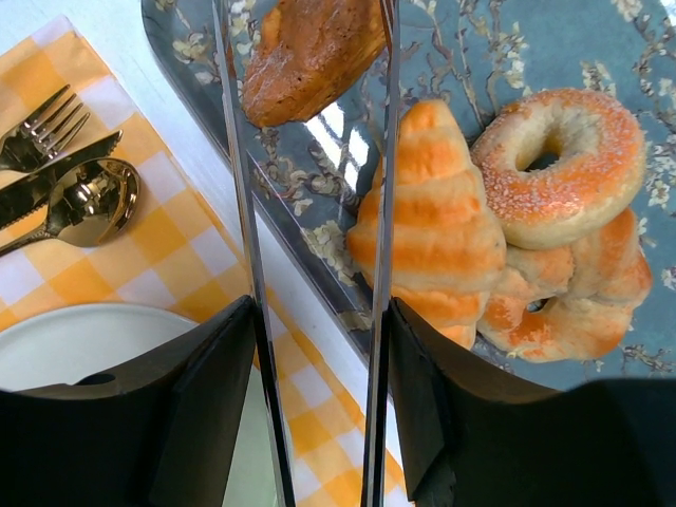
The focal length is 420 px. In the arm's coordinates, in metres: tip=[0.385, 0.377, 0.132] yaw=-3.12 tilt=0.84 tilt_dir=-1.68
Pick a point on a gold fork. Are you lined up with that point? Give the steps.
Gold fork: at (34, 142)
Going straight down, the gripper lands at: (304, 276)
Error right in the picture ≈ -0.149 m
Error up in the picture ≈ 0.076 m
Picture right, in the arm's axes = (cos(yaw), sin(yaw)) = (cos(-3.12), sin(-3.12)) = (-1.000, -0.022)
Picture up, in the arm's axes = (-sin(yaw), cos(yaw)) = (0.022, -1.000)
Move = error right × picture right + error up × picture up = -0.149 × (-1.000, -0.022) + 0.076 × (0.022, -1.000) = (0.151, -0.073) m
Goal = tip + move = (0.385, 0.377) + (0.151, -0.073) = (0.536, 0.304) m
Length of the move = √(0.151² + (-0.073)²) = 0.168 m
Lined up (within 0.02 m)? 0.168 ≥ 0.02, so no
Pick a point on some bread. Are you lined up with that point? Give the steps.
Bread: at (318, 44)
Going straight down, the gripper lands at: (304, 276)
Error right in the picture ≈ 0.006 m
Error up in the picture ≈ 0.127 m
Picture right, in the arm's axes = (cos(yaw), sin(yaw)) = (cos(-3.12), sin(-3.12)) = (-1.000, -0.022)
Picture up, in the arm's axes = (-sin(yaw), cos(yaw)) = (0.022, -1.000)
Move = error right × picture right + error up × picture up = 0.006 × (-1.000, -0.022) + 0.127 × (0.022, -1.000) = (-0.003, -0.127) m
Goal = tip + move = (0.385, 0.377) + (-0.003, -0.127) = (0.382, 0.250) m
Length of the move = √((-0.003)² + (-0.127)²) = 0.127 m
Lined up (within 0.02 m)? 0.127 ≥ 0.02, so no
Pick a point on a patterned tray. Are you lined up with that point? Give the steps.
Patterned tray: at (480, 55)
Going straight down, the gripper lands at: (304, 276)
Error right in the picture ≈ 0.107 m
Error up in the picture ≈ 0.137 m
Picture right, in the arm's axes = (cos(yaw), sin(yaw)) = (cos(-3.12), sin(-3.12)) = (-1.000, -0.022)
Picture up, in the arm's axes = (-sin(yaw), cos(yaw)) = (0.022, -1.000)
Move = error right × picture right + error up × picture up = 0.107 × (-1.000, -0.022) + 0.137 × (0.022, -1.000) = (-0.104, -0.139) m
Goal = tip + move = (0.385, 0.377) + (-0.104, -0.139) = (0.281, 0.238) m
Length of the move = √((-0.104)² + (-0.139)²) = 0.174 m
Lined up (within 0.02 m)? 0.174 ≥ 0.02, so no
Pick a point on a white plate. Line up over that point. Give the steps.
White plate: at (64, 345)
Going straight down, the gripper lands at: (304, 276)
Error right in the picture ≈ -0.139 m
Error up in the picture ≈ -0.039 m
Picture right, in the arm's axes = (cos(yaw), sin(yaw)) = (cos(-3.12), sin(-3.12)) = (-1.000, -0.022)
Picture up, in the arm's axes = (-sin(yaw), cos(yaw)) = (0.022, -1.000)
Move = error right × picture right + error up × picture up = -0.139 × (-1.000, -0.022) + (-0.039) × (0.022, -1.000) = (0.138, 0.042) m
Goal = tip + move = (0.385, 0.377) + (0.138, 0.042) = (0.523, 0.419) m
Length of the move = √(0.138² + 0.042²) = 0.144 m
Already lined up (within 0.02 m)? 0.144 ≥ 0.02, so no
